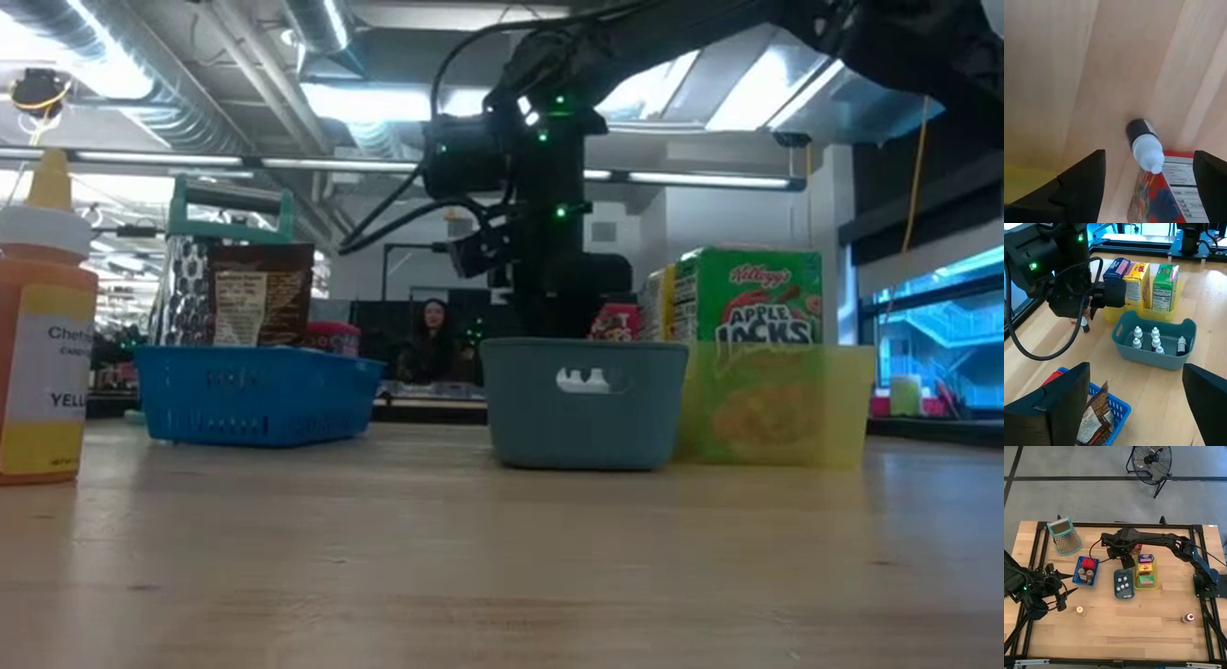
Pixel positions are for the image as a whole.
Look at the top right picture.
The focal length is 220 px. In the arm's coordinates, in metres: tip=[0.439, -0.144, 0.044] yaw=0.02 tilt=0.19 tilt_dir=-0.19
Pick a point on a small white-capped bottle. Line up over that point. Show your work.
Small white-capped bottle: pixel (1143, 141)
Where the gripper would land: (1141, 138)
Gap right in the image ≈ 0.001 m
Gap up in the image ≈ -0.002 m
Image right, in the arm's axes = (cos(yaw), sin(yaw)) = (cos(0.02), sin(0.02)) = (1.000, 0.020)
Image up, in the arm's axes = (-sin(yaw), cos(yaw)) = (-0.020, 1.000)
Move = gap right × image right + gap up × image up = 0.001 × (1.000, 0.020) + (-0.002) × (-0.020, 1.000) = (0.001, -0.002) m
Target = tip + move = (0.439, -0.144) + (0.001, -0.002) = (0.440, -0.146) m
Length of the move = √(0.001² + (-0.002)²) = 0.002 m
Lined up to begin with (within 0.02 m)? 0.002 < 0.02, so yes
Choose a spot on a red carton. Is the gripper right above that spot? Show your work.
Red carton: pixel (1163, 201)
Where the gripper would land: (1141, 138)
Gap right in the image ≈ 0.010 m
Gap up in the image ≈ -0.034 m
Image right, in the arm's axes = (cos(yaw), sin(yaw)) = (cos(0.02), sin(0.02)) = (1.000, 0.020)
Image up, in the arm's axes = (-sin(yaw), cos(yaw)) = (-0.020, 1.000)
Move = gap right × image right + gap up × image up = 0.010 × (1.000, 0.020) + (-0.034) × (-0.020, 1.000) = (0.011, -0.034) m
Target = tip + move = (0.439, -0.144) + (0.011, -0.034) = (0.450, -0.178) m
Length of the move = √(0.011² + (-0.034)²) = 0.036 m
Lined up (within 0.02 m)? 0.036 ≥ 0.02, so no
